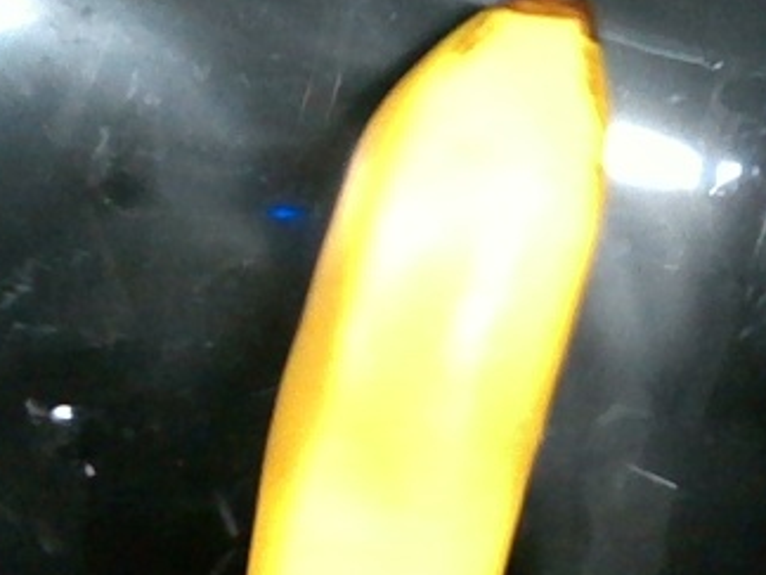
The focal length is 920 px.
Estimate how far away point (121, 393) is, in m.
0.153
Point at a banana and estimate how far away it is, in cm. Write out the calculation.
Location: (422, 372)
Endpoints: (283, 384), (536, 443)
Size in pixels = √((536 − 283)² + (443 − 384)²) = 260 px
True size ≈ 3.5 cm
Depth = focal length × true size / size in pixels = 920 × 3.5 / 260 = 12.4 cm
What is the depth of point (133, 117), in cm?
14.7
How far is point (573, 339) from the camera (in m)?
0.162
